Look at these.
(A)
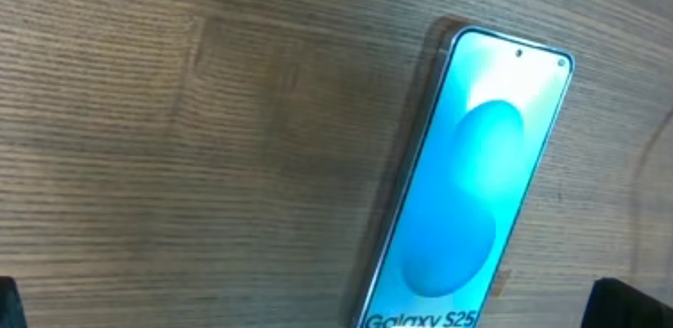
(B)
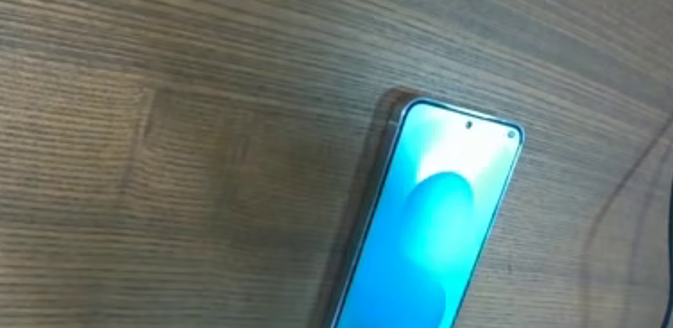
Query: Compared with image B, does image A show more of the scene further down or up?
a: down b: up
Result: a
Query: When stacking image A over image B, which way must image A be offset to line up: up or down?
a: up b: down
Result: b
